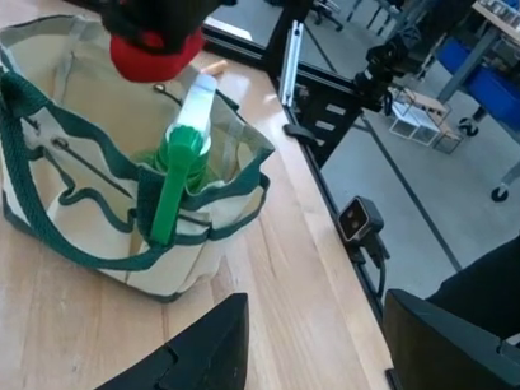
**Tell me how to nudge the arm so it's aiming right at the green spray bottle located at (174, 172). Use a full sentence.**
For a straight-on approach to the green spray bottle located at (174, 172), shift the end effector 6.1 cm to the left and 1.3 cm up.

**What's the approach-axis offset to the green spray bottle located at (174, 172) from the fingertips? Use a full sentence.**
Moving straight along its axis, the tool tip reaches the level of the green spray bottle located at (174, 172) after 11.0 cm.

